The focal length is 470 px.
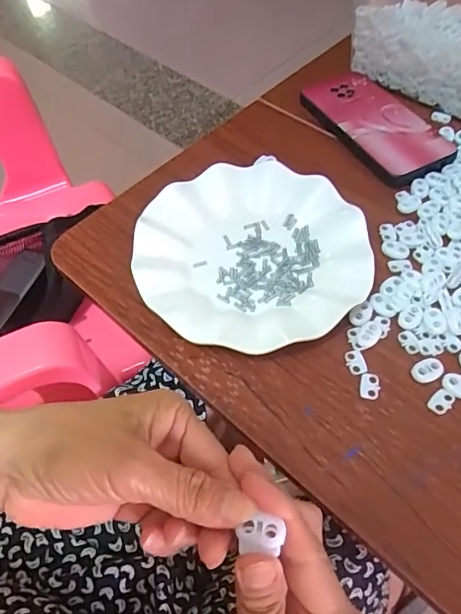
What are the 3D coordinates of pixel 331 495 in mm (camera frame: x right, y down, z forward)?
(63, 118, 296)

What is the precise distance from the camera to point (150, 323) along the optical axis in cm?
37.4

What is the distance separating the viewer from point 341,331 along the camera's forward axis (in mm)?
359

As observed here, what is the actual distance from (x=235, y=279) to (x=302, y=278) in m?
0.055

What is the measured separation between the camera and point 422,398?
32.9 centimetres

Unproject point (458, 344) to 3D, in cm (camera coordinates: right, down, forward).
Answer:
(16.9, 2.7, 34.9)

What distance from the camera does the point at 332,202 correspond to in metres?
0.410

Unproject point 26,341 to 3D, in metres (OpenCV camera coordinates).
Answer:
(-0.179, 0.031, 0.415)

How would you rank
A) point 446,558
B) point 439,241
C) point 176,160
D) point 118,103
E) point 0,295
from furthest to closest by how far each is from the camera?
1. point 118,103
2. point 0,295
3. point 176,160
4. point 439,241
5. point 446,558

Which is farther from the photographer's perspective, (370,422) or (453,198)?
(453,198)

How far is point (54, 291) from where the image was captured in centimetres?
61.3

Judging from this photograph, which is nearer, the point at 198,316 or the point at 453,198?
the point at 198,316

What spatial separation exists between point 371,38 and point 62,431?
0.514 m

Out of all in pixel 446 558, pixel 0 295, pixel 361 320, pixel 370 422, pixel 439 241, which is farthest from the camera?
pixel 0 295

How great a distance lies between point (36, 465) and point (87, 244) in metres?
0.254

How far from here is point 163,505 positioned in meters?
0.207

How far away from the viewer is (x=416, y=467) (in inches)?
12.07

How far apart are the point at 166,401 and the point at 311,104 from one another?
41.0 cm

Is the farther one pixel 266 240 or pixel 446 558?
pixel 266 240

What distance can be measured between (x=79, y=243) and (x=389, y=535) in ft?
1.083

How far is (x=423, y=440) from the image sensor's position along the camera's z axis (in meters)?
0.315

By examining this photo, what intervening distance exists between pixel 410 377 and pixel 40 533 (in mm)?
318

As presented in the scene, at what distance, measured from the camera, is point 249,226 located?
41.6 centimetres
